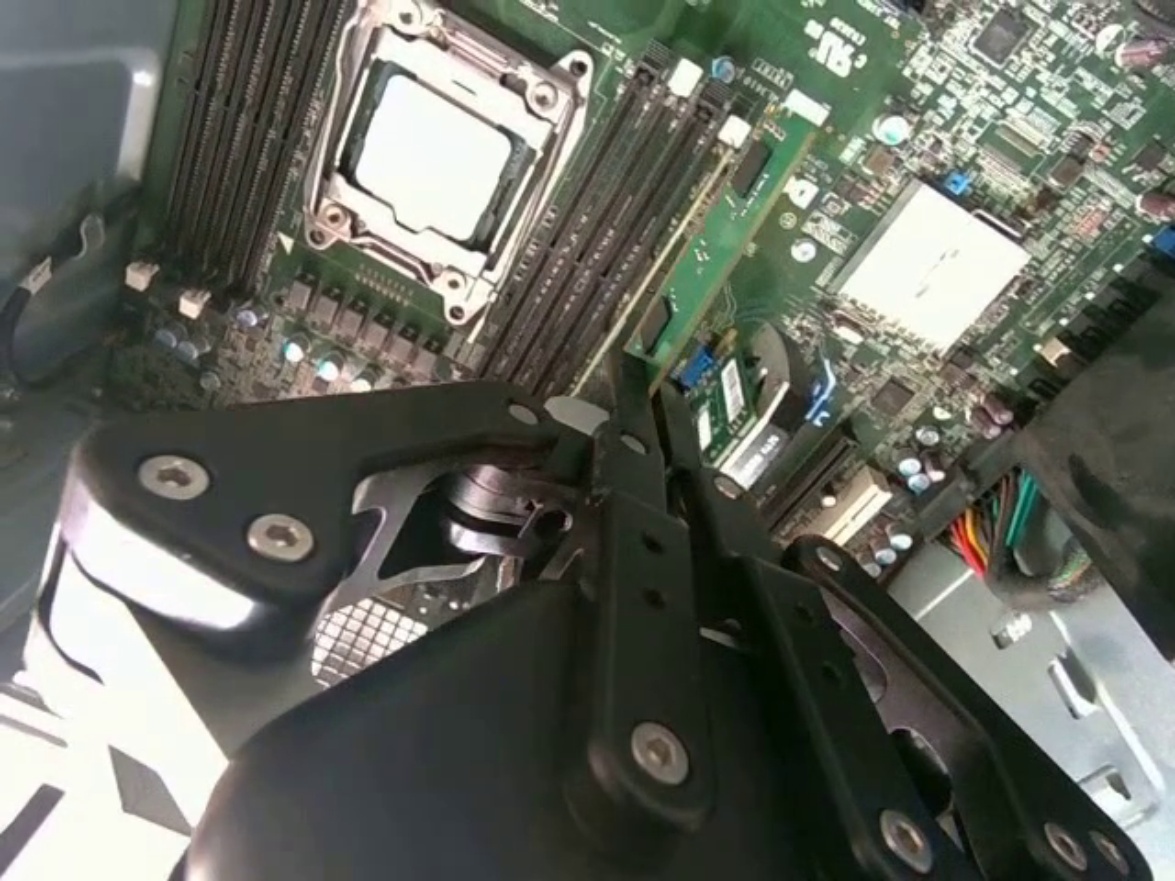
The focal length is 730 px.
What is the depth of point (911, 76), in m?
0.214
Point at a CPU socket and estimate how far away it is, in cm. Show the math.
Pixel: (450, 136)
Edges: (324, 126), (550, 197)
Span in the image = sqrt((550 - 324)^2 + (197 - 126)^2) = 237 px
Actual span ≈ 7.7 cm
Distance = focal length * actual span / span in the image = 730 * 7.7 / 237 = 23.7 cm
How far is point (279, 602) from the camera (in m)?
0.068
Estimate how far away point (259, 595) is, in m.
0.067
